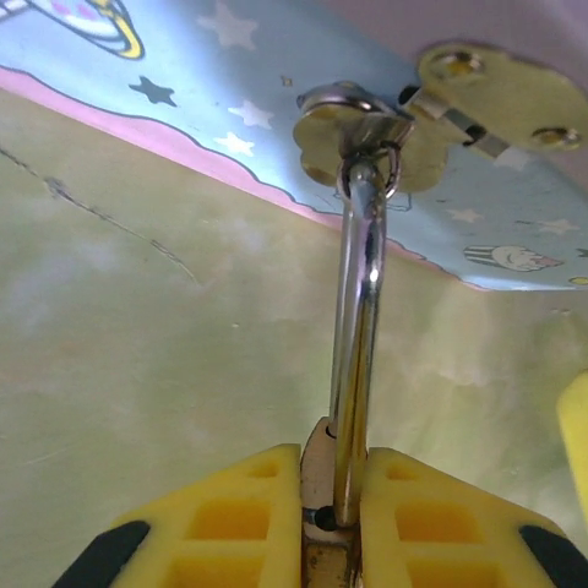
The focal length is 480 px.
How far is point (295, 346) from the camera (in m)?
0.108
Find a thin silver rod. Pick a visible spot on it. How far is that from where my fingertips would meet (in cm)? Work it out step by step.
Where the fingertips would meet: at (331, 444), depth: about 9.5 cm
Thin silver rod: at (365, 251), depth: about 6.4 cm
Ahead = object depth - fingertip depth = 6.4 - 9.5 = -3.1 cm
Right of the fingertips: about 0.4 cm
Down from the fingertips: about -3.5 cm
Distance = sqrt(ahead^2 + right^2 + down^2) = sqrt((-3.1)^2 + 0.4^2 + (-3.5)^2) = 4.7 cm
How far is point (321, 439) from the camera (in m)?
0.083
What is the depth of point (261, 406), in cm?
10.4
